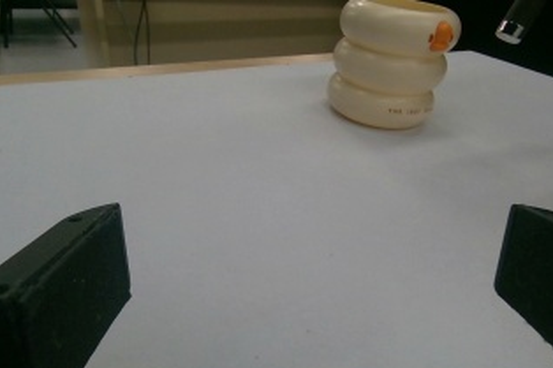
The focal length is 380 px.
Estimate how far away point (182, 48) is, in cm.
147.6
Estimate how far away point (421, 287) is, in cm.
19.1
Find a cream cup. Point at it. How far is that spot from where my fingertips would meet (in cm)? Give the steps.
Where the fingertips would meet: pixel (305, 233), depth ≈ 11.2 cm
Cream cup: pixel (397, 27), depth ≈ 29.9 cm
Ahead = object depth − fingertip depth = 29.9 − 11.2 = 18.7 cm
Right of the fingertips ≈ 9.0 cm
Down from the fingertips ≈ -15.1 cm
Total distance = √(ahead² + right² + down²) = √(18.7² + 9.0² + (-15.1)²) = 25.7 cm
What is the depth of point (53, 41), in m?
2.82
